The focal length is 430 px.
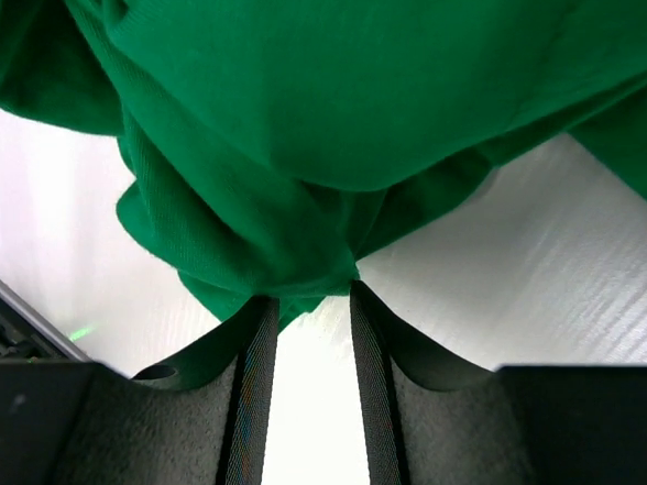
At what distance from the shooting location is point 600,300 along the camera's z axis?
0.399 ft

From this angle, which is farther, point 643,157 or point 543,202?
point 543,202

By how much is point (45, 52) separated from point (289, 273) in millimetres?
86

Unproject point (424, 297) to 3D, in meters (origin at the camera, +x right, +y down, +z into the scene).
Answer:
(0.035, 0.019, 0.151)

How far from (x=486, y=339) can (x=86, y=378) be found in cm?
13.4

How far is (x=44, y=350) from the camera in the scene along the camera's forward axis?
13.41 inches

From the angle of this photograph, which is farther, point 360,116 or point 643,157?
point 643,157

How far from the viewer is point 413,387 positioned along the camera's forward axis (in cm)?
6.4

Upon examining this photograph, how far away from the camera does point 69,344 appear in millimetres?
324

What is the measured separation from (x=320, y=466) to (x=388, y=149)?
196 millimetres

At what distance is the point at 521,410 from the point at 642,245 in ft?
0.338

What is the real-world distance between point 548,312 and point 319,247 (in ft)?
0.239

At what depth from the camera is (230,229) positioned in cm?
11.4

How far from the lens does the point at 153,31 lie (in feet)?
0.215

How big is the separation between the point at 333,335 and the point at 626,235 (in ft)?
0.357

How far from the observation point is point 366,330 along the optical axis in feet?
0.350

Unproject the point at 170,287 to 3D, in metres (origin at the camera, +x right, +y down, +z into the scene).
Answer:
(-0.081, 0.024, 0.227)

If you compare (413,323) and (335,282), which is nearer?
(335,282)

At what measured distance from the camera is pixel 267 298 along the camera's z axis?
0.128 m

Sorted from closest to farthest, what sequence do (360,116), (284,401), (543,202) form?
(360,116) < (543,202) < (284,401)

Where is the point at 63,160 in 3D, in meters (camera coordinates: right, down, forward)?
(-0.143, -0.045, 0.234)

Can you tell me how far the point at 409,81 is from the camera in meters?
0.060

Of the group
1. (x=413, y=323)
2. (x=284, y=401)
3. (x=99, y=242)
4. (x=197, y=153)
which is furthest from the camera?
(x=99, y=242)
